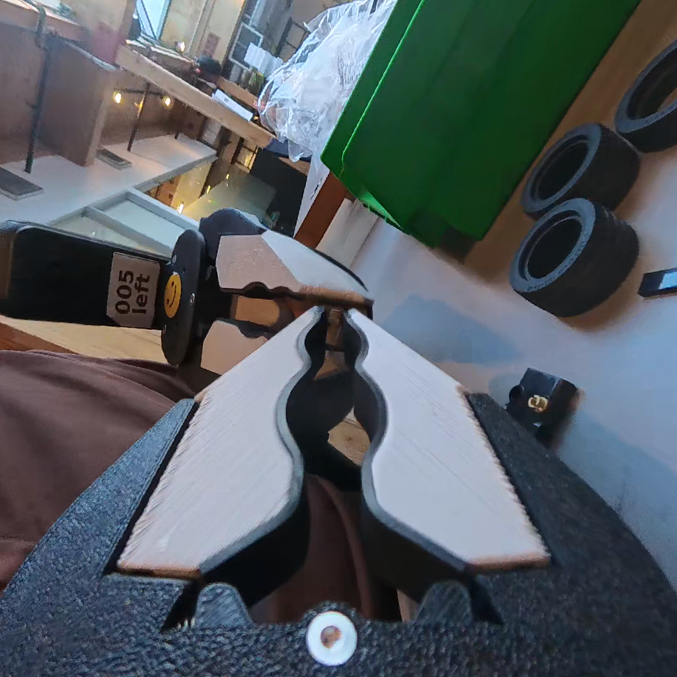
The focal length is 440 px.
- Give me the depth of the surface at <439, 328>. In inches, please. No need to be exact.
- Roughly 11 inches.
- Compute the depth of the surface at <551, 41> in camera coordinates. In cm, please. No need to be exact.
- About 24 centimeters from the camera.
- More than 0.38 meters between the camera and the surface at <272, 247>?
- no
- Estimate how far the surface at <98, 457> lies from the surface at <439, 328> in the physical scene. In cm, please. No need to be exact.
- Looks like 25 centimeters.
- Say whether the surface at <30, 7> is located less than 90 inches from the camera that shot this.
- no
